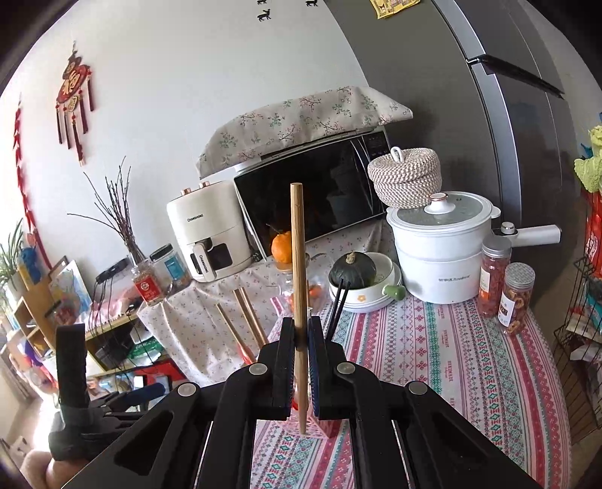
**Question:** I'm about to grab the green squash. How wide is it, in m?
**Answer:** 0.095 m

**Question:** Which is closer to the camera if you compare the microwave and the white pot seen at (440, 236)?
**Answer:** The white pot

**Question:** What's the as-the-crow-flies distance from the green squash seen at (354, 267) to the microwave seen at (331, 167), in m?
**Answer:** 0.287 m

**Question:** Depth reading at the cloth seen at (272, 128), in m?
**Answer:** 0.497 m

